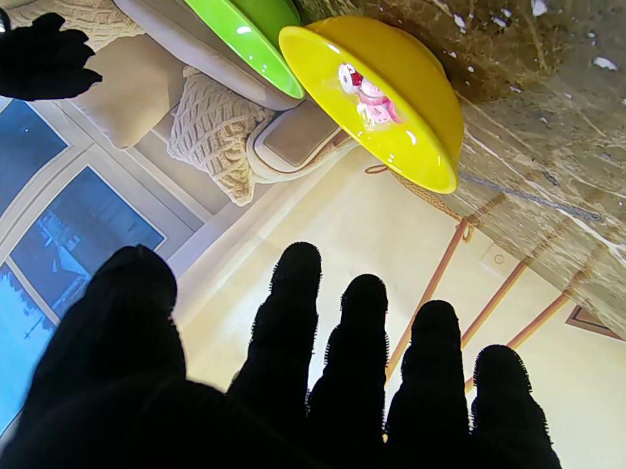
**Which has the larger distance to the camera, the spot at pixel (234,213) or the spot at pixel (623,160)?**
Depth comparison of the spot at pixel (234,213) and the spot at pixel (623,160): the farther is the spot at pixel (234,213).

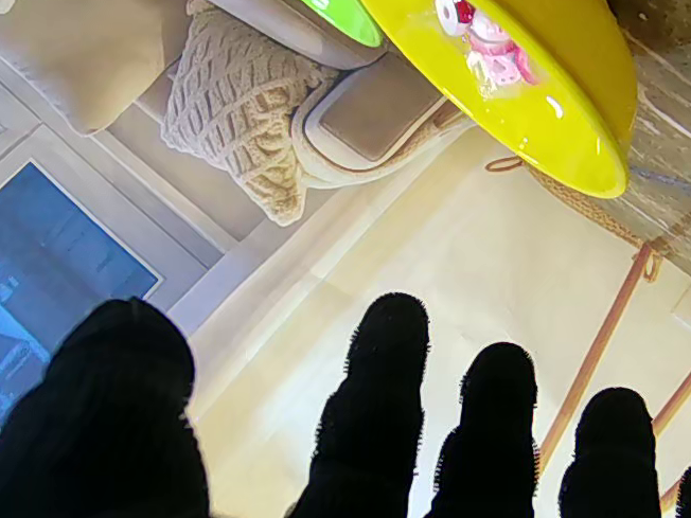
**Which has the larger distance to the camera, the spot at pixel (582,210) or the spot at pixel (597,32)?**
Depth comparison of the spot at pixel (582,210) and the spot at pixel (597,32): the farther is the spot at pixel (582,210).

